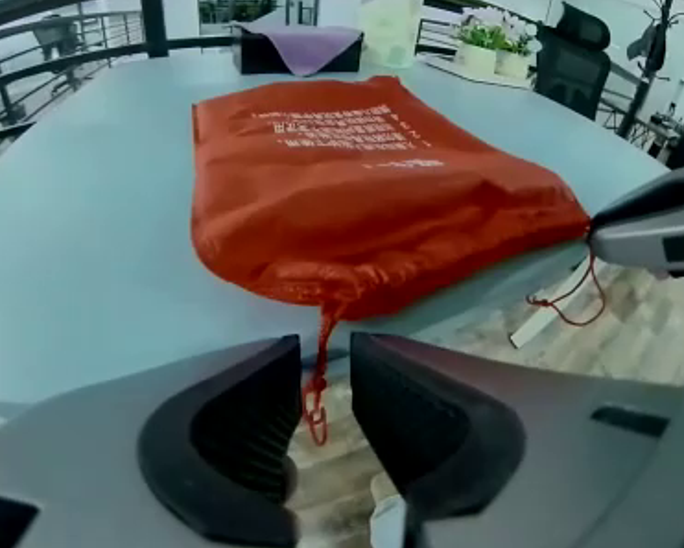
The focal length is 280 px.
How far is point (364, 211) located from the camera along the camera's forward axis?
0.441ft

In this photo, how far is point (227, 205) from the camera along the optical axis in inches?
5.19

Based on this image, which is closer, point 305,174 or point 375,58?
point 305,174

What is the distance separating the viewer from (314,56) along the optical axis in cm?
39.5

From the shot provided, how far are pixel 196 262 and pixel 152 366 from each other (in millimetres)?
57

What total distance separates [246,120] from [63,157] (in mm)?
189

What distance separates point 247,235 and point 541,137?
0.46m

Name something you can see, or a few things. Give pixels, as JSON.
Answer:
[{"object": "cord", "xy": [318, 382]}]

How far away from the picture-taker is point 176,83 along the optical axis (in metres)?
0.33

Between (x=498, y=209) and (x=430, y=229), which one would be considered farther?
(x=498, y=209)

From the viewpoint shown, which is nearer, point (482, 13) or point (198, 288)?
point (198, 288)

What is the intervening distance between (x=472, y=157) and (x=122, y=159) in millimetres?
306

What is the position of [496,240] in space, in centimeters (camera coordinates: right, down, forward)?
(9.0, -1.6, 15.2)

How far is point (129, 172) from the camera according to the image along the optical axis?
0.18 m

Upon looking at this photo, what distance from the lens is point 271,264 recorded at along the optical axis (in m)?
0.12

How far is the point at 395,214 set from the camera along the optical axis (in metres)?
0.14

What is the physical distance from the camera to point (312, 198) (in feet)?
0.43

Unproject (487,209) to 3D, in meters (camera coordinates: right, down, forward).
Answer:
(0.092, -0.037, 0.162)
